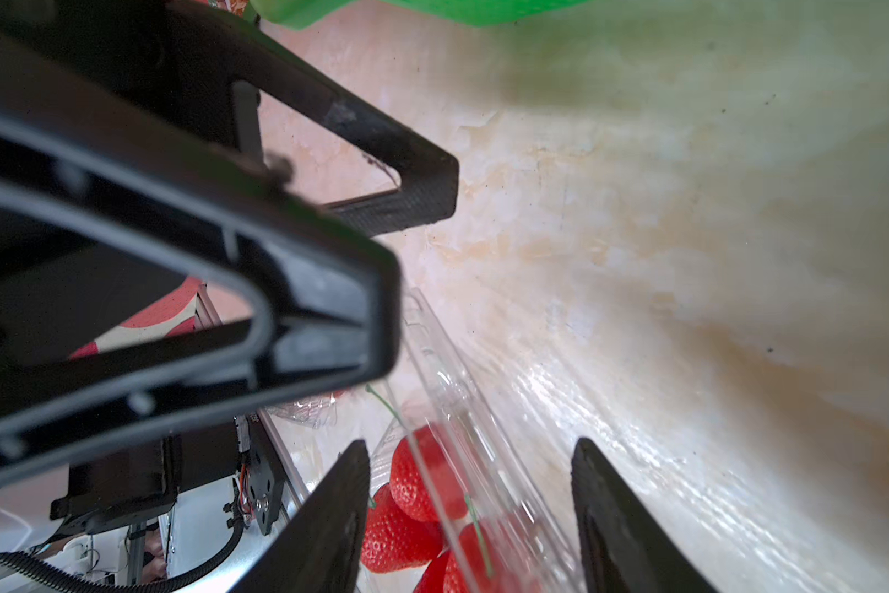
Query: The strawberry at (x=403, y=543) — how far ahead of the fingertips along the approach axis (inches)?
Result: 1.4 in in the pointing direction.
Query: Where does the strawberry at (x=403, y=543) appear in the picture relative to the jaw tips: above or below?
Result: The strawberry at (x=403, y=543) appears below the jaw tips in the picture.
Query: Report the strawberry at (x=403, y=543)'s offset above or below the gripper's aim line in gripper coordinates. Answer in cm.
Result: It's 10.1 cm down.
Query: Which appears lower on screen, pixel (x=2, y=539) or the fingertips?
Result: In the picture, pixel (x=2, y=539) appears lower than the fingertips.
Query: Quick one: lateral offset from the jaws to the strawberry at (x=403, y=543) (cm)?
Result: Roughly 2.9 cm left for the strawberry at (x=403, y=543).
